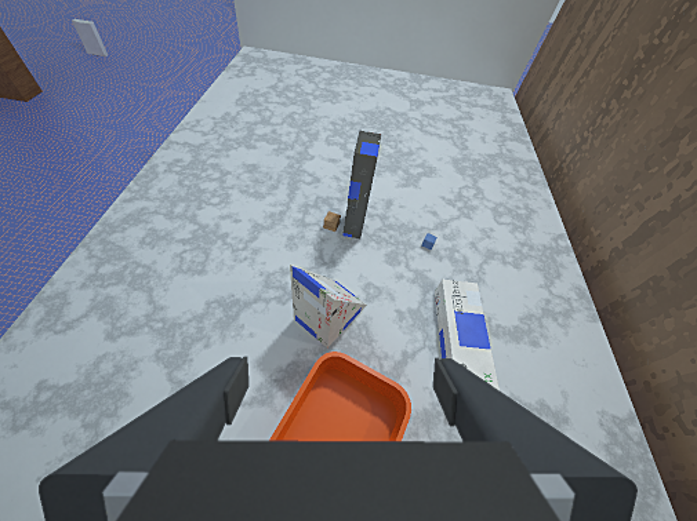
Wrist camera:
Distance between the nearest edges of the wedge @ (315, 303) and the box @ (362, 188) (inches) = 4.1 in
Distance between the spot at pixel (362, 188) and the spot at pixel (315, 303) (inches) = 8.6 in
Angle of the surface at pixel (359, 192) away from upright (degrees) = 0 degrees
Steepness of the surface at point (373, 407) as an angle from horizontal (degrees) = 0 degrees
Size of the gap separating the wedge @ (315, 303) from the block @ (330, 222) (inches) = 4.5 in
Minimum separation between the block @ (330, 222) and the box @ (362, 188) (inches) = 0.4 in
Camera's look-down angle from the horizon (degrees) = 54 degrees
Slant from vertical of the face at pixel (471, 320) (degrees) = 90 degrees
